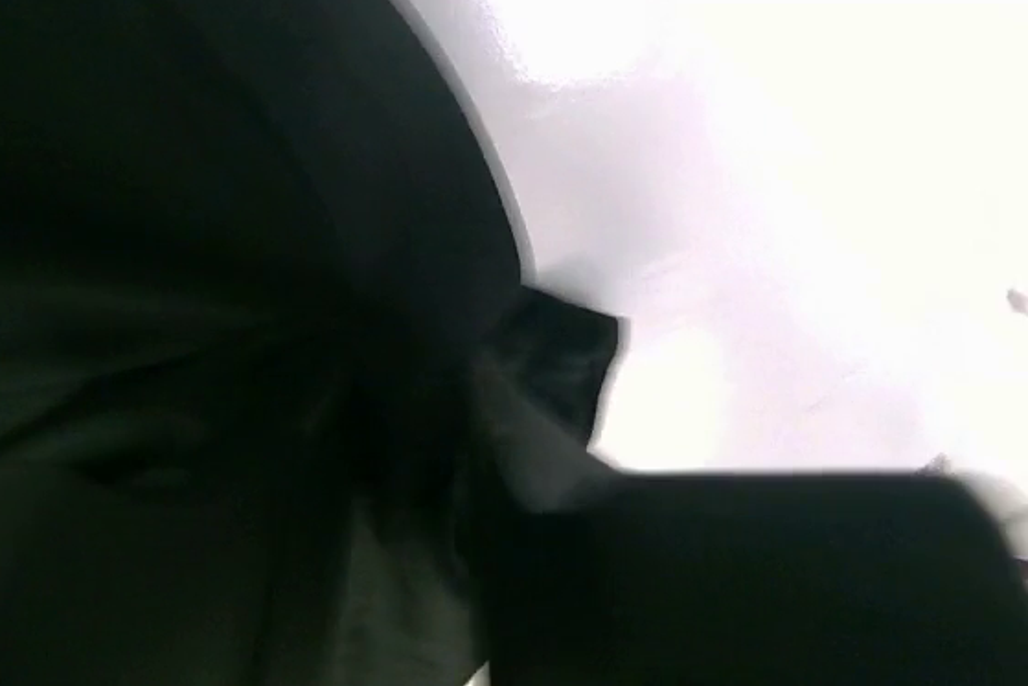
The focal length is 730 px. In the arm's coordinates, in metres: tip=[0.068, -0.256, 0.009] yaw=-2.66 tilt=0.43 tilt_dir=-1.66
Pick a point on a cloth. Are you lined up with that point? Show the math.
Cloth: at (278, 482)
Spot straight below the gripper: (410, 341)
Gap right in the picture: about -0.026 m
Gap up in the picture: about 0.030 m, after correcting for the viewing angle (in raw pixels, the point is below the landing spot)
Picture right, in the arm's axes = (cos(yaw), sin(yaw)) = (cos(-2.66), sin(-2.66)) = (-0.886, -0.463)
Picture up, in the arm's axes = (-sin(yaw), cos(yaw)) = (0.463, -0.886)
Move = gap right * picture right + gap up * picture up = -0.026 * (-0.886, -0.463) + 0.030 * (0.463, -0.886) = (0.037, -0.015) m
New position = tip + move = (0.068, -0.256) + (0.037, -0.015) = (0.105, -0.271) m
Length of the move = sqrt(0.037^2 + (-0.015)^2) = 0.040 m
Lined up (within 0.02 m)? 0.040 >= 0.02, so no
